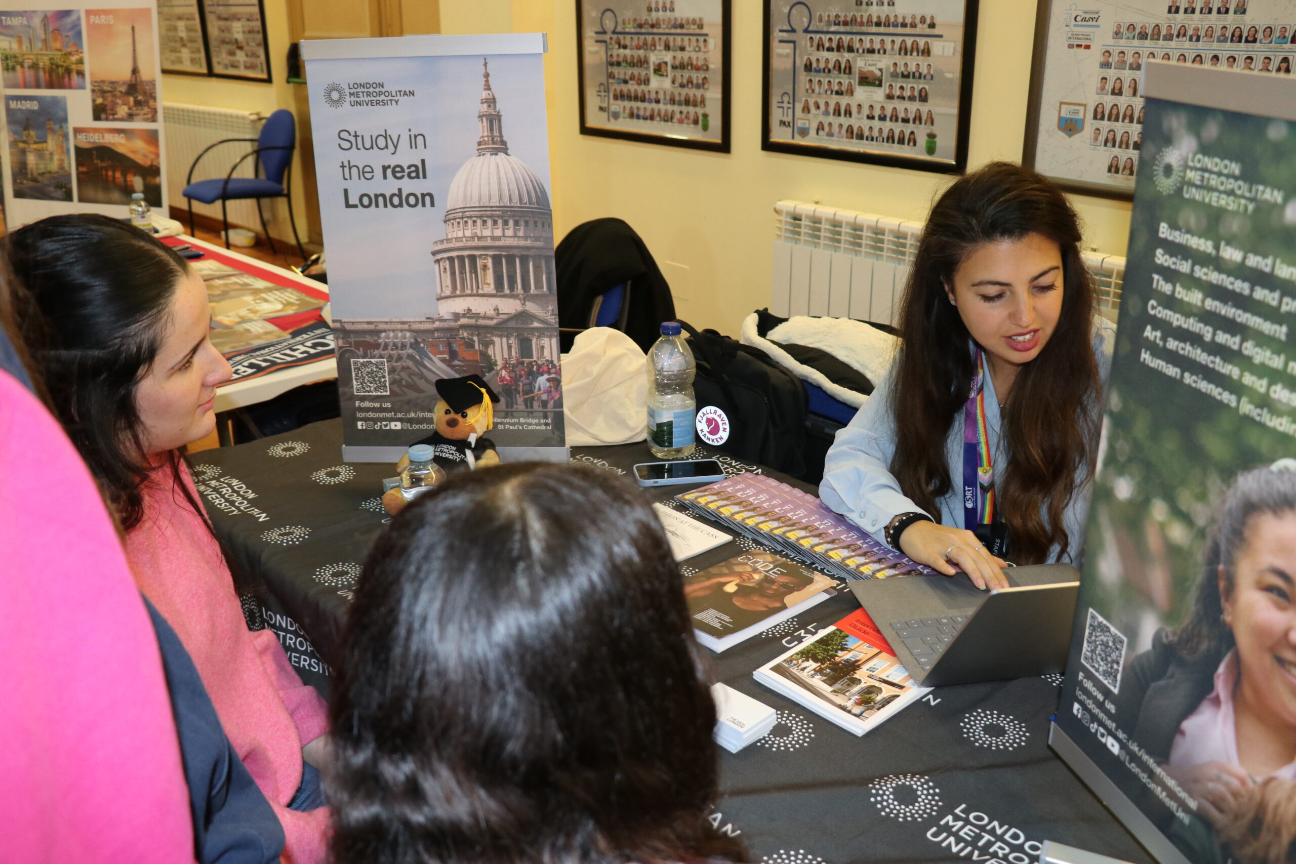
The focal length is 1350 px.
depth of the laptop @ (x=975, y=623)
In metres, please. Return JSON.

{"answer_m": 1.502}

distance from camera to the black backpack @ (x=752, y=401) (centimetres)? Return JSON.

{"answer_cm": 244.0}

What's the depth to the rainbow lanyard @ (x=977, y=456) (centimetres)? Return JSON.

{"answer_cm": 199.5}

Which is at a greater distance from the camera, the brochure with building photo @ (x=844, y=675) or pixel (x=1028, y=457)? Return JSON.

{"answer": "pixel (x=1028, y=457)"}

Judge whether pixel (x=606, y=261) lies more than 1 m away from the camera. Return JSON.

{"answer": true}

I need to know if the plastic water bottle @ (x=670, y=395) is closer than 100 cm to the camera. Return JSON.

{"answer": false}

